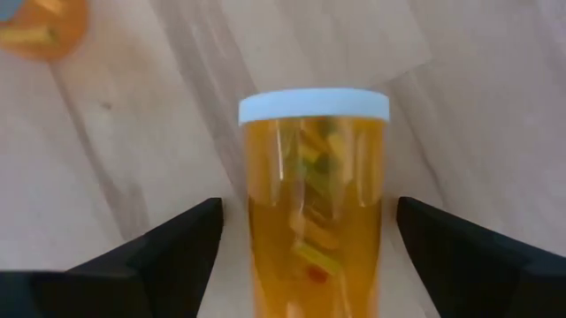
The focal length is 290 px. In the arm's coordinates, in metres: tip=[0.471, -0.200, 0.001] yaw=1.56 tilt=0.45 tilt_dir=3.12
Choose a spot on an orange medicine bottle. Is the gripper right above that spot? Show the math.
Orange medicine bottle: at (313, 224)
Going straight down, the gripper lands at: (311, 211)
Error right in the image ≈ -0.002 m
Error up in the image ≈ -0.002 m
Image right, in the arm's axes = (cos(yaw), sin(yaw)) = (cos(1.56), sin(1.56)) = (0.011, 1.000)
Image up, in the arm's axes = (-sin(yaw), cos(yaw)) = (-1.000, 0.011)
Move = error right × image right + error up × image up = -0.002 × (0.011, 1.000) + (-0.002) × (-1.000, 0.011) = (0.002, -0.002) m
Target = tip + move = (0.471, -0.200) + (0.002, -0.002) = (0.473, -0.202) m
Distance to move = √(0.002² + (-0.002)²) = 0.003 m
Lined up (within 0.02 m)? 0.003 < 0.02, so yes
